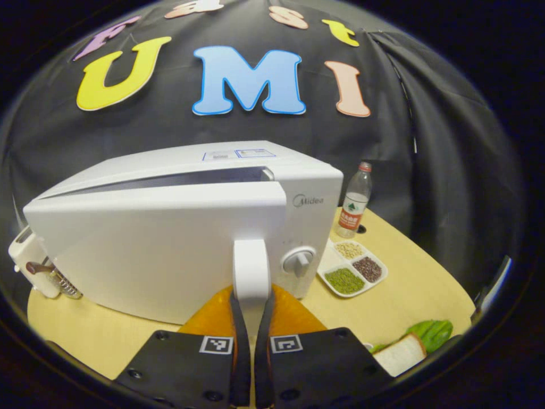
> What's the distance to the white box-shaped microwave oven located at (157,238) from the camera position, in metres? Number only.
0.117
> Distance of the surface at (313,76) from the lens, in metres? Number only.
0.467
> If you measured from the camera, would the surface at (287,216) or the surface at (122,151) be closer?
surface at (287,216)
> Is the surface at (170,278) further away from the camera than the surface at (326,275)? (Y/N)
N
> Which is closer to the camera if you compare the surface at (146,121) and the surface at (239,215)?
surface at (239,215)
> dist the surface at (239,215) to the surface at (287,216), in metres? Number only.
0.065
